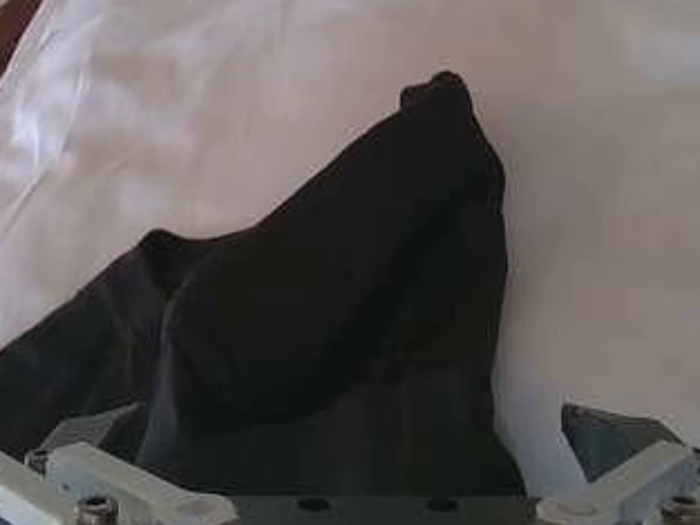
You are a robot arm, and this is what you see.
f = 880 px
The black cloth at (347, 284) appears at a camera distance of 287 mm.
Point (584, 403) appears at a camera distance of 242 mm.
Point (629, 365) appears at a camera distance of 242 mm.
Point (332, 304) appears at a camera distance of 284 mm.
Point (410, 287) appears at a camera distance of 297 mm.
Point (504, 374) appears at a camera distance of 266 mm.
